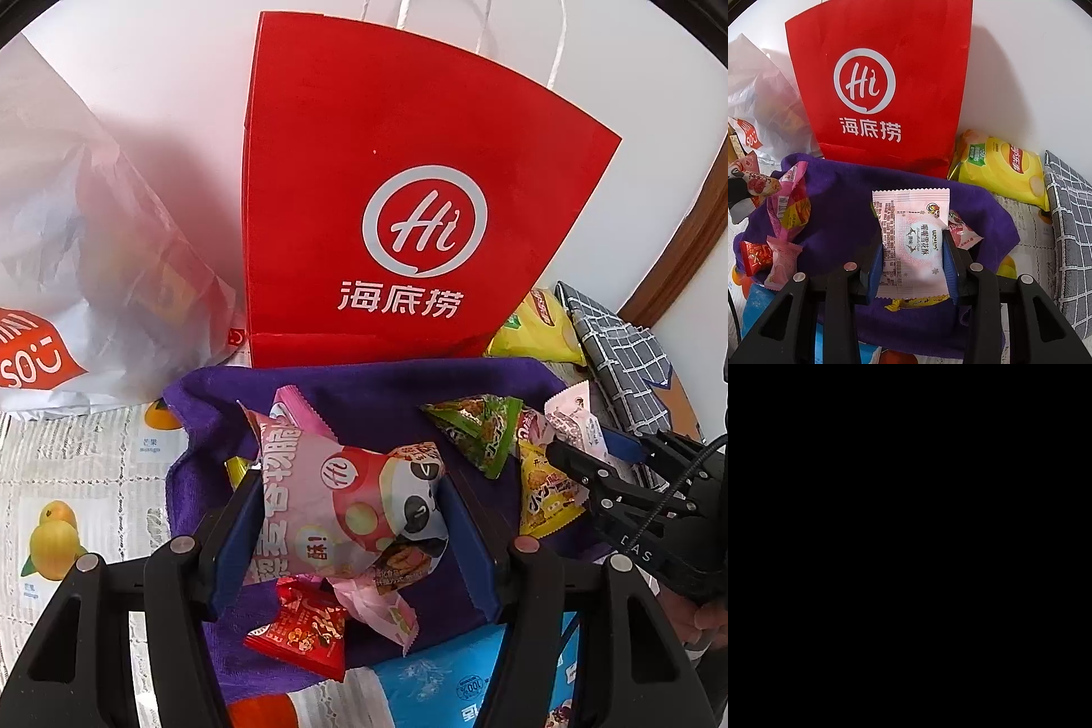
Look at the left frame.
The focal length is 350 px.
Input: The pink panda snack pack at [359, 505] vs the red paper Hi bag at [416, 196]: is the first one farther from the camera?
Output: no
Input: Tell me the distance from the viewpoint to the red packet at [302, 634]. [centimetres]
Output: approx. 13.7 cm
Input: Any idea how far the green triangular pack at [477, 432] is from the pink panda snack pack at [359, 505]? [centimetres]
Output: approx. 18.1 cm
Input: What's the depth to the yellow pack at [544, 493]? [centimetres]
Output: approx. 22.4 cm
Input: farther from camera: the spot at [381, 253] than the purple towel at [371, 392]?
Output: no
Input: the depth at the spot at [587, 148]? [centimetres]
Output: approx. 15.6 cm
